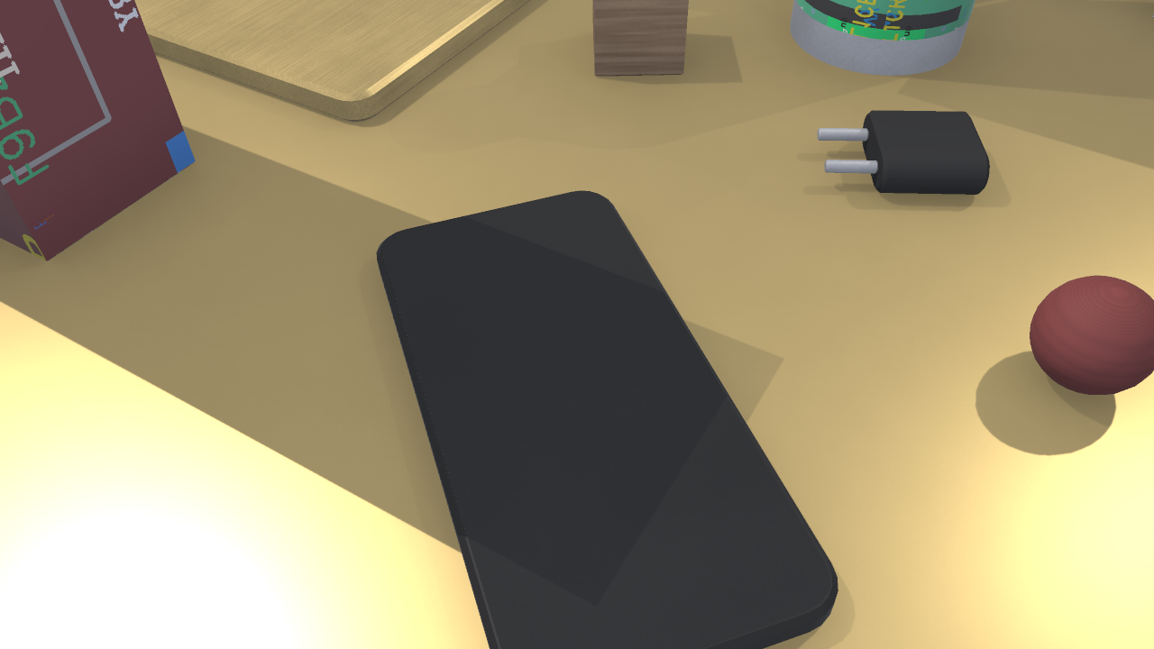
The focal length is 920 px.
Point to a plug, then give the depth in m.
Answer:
[916, 152], 0.300 m

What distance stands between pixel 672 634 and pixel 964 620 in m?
0.07

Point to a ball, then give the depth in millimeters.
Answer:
[1094,335], 226 millimeters

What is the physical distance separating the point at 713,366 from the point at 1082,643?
0.353ft

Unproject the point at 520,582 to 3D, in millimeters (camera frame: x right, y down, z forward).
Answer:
(-12, 56, 201)

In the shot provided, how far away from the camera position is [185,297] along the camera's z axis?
279 millimetres

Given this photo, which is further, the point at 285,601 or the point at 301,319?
the point at 301,319

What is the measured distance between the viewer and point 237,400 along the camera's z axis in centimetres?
25.0

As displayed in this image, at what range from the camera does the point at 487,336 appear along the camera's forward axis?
9.99 inches

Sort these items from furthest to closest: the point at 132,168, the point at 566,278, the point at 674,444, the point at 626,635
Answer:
the point at 132,168, the point at 566,278, the point at 674,444, the point at 626,635

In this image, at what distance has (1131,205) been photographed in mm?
302

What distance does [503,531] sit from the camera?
0.21 meters

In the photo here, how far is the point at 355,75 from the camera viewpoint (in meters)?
0.35

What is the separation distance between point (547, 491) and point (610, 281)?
0.07 meters

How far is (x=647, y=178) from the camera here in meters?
0.32

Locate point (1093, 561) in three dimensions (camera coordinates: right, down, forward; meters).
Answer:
(0.119, 0.054, 0.211)

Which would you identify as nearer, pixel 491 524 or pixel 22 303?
pixel 491 524

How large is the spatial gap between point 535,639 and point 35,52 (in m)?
0.22

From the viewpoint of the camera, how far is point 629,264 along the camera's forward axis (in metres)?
0.27
